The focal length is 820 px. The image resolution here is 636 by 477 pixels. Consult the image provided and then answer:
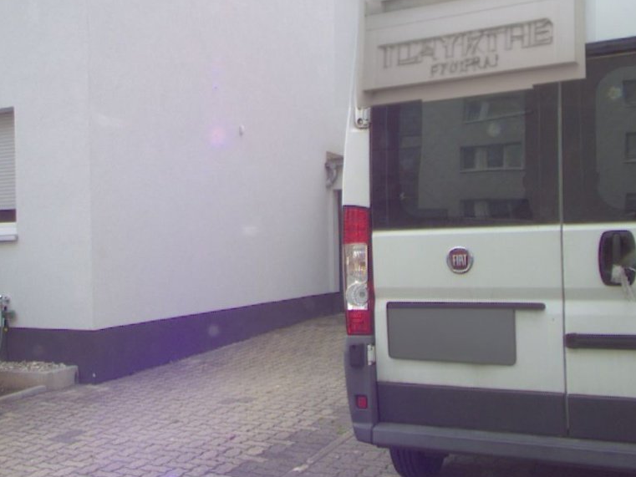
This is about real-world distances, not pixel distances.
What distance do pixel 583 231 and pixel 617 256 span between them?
16cm

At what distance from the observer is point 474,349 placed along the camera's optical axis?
12.6ft

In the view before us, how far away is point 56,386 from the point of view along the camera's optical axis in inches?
295

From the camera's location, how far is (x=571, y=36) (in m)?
3.74

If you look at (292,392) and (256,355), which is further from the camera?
(256,355)

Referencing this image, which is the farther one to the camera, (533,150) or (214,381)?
(214,381)

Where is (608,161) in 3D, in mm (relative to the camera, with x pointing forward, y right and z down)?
(3612, 1165, -302)

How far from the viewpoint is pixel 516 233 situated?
378 cm

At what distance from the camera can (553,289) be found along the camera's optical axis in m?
3.75

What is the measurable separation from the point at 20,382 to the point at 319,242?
659 centimetres

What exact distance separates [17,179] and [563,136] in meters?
6.05

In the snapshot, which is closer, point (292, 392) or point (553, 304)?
point (553, 304)

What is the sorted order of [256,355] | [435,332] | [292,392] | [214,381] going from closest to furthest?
1. [435,332]
2. [292,392]
3. [214,381]
4. [256,355]

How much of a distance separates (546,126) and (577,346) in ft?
2.96

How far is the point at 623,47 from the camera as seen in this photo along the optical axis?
3615 mm

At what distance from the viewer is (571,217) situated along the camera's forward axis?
145 inches

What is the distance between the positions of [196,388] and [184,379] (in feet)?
1.75

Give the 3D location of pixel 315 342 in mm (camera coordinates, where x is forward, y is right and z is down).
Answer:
(10767, -72, 1305)

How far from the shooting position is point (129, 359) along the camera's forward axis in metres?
8.32

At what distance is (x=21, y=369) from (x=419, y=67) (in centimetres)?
546

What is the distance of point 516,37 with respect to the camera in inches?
151

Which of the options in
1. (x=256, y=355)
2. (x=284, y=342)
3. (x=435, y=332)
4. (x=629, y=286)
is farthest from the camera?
(x=284, y=342)

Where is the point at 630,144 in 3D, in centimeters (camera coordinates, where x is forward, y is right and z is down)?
(360, 124, -36)
